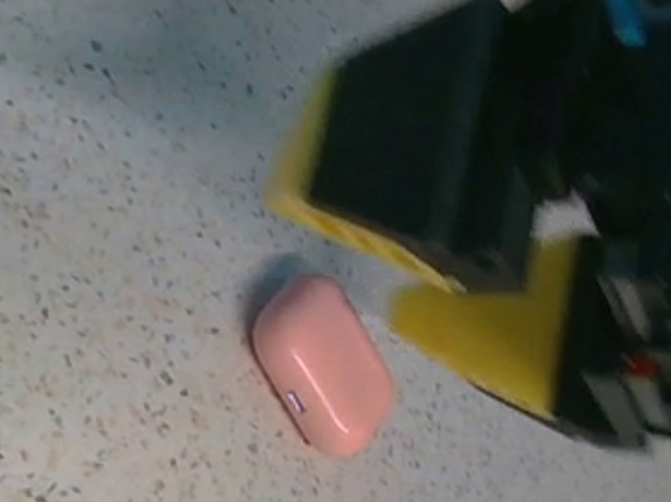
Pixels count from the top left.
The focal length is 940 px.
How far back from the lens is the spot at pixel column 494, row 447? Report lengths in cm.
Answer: The camera is 41.9 cm from the spot at pixel column 494, row 447.
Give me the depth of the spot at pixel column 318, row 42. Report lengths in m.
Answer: It's 0.401 m away.
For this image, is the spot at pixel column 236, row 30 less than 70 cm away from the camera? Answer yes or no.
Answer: yes
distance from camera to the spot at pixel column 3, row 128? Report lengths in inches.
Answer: 10.0 in or so.
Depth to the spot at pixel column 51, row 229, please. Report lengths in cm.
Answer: It's roughly 25.7 cm from the lens.
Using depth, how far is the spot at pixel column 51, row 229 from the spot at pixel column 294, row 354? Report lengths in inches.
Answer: ~3.4 in
